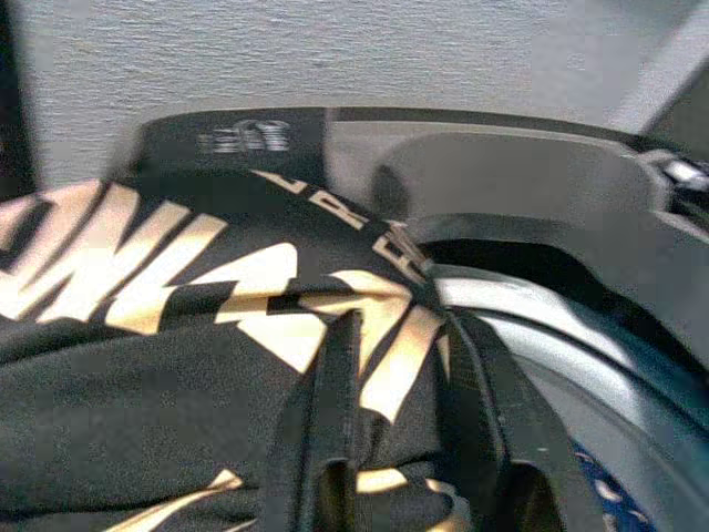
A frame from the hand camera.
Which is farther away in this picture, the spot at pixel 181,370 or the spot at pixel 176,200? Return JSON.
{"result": "spot at pixel 176,200"}
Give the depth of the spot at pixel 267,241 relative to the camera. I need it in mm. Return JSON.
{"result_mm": 122}
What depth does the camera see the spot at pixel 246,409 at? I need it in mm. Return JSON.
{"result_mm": 99}
